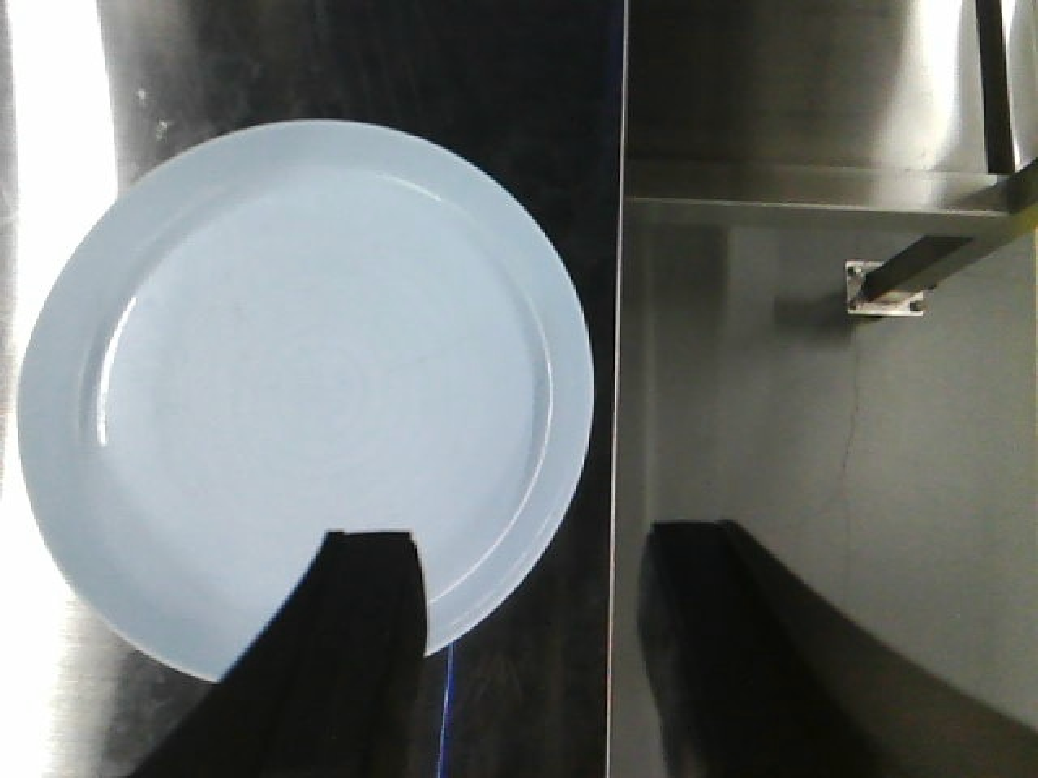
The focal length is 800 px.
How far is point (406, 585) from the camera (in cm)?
9.7
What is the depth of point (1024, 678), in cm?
108.8
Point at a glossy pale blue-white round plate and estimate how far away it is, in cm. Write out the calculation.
Position in the image: (315, 331)
Edges: (19, 429), (589, 358)
Size in pixels = sqrt((589 - 19)^2 + (429 - 358)^2) = 574 px
Actual size: about 17.8 cm
Distance = focal length * actual size / size in pixels = 800 * 17.8 / 574 = 24.8 cm
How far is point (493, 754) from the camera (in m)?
0.25
